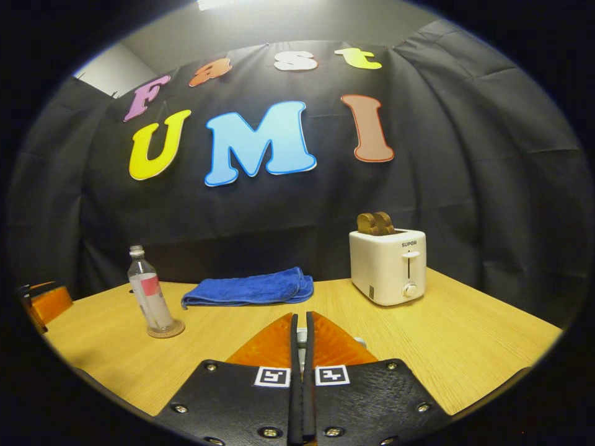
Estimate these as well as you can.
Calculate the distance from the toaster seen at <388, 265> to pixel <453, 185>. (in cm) I get 43.6 centimeters.
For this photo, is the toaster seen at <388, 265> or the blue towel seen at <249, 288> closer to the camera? Should be the toaster.
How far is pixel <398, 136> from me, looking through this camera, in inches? 22.4 inches, roughly.
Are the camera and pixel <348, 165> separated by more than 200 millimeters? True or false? True.
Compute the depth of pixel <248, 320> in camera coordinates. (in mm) 364 millimeters or so.
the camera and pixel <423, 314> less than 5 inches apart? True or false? False.
